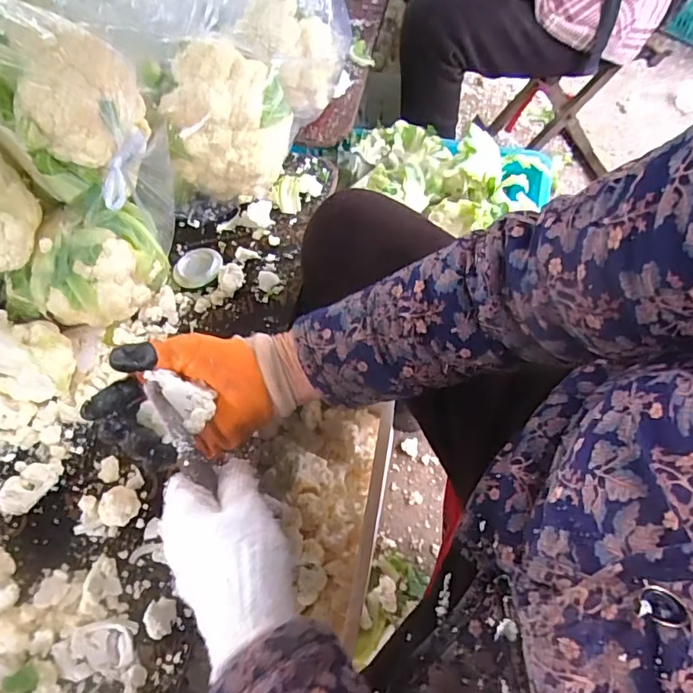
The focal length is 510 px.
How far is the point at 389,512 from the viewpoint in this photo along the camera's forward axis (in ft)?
2.713

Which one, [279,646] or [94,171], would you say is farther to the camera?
[94,171]

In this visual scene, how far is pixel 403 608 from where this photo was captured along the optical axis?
74.5 centimetres

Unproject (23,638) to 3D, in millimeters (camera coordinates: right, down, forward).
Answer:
(-269, 243, 421)

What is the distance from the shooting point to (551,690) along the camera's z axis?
0.699 ft

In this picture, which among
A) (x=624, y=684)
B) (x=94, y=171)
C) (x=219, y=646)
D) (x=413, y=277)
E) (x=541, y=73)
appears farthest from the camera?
(x=541, y=73)

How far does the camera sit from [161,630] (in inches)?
16.80

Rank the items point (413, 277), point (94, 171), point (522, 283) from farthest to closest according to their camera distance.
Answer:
1. point (94, 171)
2. point (413, 277)
3. point (522, 283)

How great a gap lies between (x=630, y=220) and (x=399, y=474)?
2.243 ft

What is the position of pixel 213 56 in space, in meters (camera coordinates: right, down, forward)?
(-0.151, -0.329, 0.574)

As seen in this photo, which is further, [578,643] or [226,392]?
[226,392]

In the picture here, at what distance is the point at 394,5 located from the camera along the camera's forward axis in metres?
1.194

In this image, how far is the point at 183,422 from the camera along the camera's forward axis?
387 mm

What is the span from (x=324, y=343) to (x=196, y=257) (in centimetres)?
32.3

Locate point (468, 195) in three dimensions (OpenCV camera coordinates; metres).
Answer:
(0.195, -0.241, 0.808)

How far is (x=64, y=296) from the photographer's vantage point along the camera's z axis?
513mm

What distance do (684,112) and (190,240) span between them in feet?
4.546

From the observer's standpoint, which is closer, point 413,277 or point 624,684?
point 624,684

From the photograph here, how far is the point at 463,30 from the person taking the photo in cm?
85.3

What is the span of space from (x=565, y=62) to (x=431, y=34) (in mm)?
278

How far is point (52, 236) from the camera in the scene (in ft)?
1.652

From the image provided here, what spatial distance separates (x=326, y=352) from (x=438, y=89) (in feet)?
2.603

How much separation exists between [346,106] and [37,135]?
1.769ft
